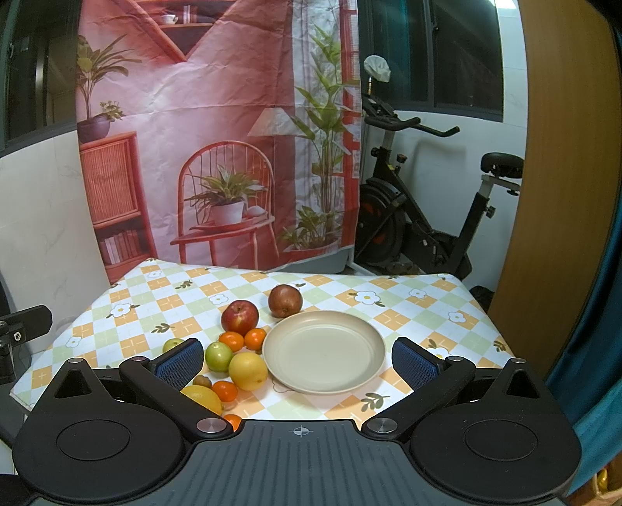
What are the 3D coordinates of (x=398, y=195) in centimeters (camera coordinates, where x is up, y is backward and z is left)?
(38.4, -136.2, -50.3)

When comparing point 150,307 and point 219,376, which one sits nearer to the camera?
point 219,376

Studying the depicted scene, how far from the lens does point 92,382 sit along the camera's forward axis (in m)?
0.064

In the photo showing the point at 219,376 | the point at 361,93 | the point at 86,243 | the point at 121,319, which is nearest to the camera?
the point at 219,376

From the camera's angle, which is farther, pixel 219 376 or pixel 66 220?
pixel 66 220

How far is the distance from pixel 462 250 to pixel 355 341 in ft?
3.110

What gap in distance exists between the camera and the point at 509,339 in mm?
765

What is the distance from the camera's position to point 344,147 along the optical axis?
1299mm

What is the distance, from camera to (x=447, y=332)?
49.1cm

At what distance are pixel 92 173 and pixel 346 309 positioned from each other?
892mm

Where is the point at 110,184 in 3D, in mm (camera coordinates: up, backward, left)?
(296, -798, 630)

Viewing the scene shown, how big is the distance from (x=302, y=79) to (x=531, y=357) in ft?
4.490

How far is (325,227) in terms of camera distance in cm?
142.7

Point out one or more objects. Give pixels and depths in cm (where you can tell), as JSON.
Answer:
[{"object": "brownish-red fruit", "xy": [284, 301], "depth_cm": 53.1}, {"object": "wooden door", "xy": [567, 194]}, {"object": "checked tablecloth", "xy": [186, 295], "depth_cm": 63.3}, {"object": "small brown fruit", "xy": [202, 382]}, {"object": "printed backdrop", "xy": [218, 136], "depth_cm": 95.9}, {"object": "beige plate", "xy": [324, 352], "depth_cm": 46.5}]

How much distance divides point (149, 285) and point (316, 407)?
0.525m

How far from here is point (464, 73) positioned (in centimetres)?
110.4

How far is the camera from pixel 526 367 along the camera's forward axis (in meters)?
0.067

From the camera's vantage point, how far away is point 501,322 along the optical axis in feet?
2.576
